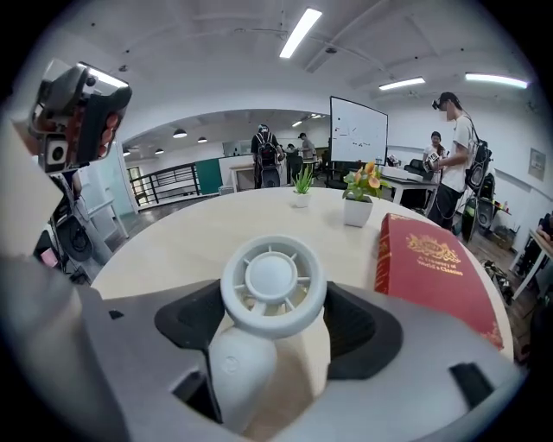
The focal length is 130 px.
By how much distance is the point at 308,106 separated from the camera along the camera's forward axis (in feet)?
9.44

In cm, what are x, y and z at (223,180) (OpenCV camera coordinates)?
(-143.5, -99.1, 324.6)

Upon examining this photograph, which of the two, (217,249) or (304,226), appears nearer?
(217,249)

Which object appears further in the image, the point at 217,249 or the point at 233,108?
the point at 233,108

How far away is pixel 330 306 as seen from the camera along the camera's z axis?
0.07 meters

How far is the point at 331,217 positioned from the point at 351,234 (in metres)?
0.09

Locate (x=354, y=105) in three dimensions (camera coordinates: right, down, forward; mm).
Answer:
(1111, -1622, 1362)

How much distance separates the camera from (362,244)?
9.51 inches

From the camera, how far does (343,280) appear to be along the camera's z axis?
171mm

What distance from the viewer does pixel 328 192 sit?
632mm

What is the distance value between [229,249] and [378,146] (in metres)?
2.64

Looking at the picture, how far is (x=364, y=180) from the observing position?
255mm

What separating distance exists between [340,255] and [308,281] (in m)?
0.18

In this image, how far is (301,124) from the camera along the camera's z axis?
455.1 centimetres

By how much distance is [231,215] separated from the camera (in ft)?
1.36

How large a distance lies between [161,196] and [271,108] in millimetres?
4134

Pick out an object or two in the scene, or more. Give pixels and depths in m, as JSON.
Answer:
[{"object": "white fan", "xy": [272, 284], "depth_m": 0.071}]

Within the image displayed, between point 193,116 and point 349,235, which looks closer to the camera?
point 349,235
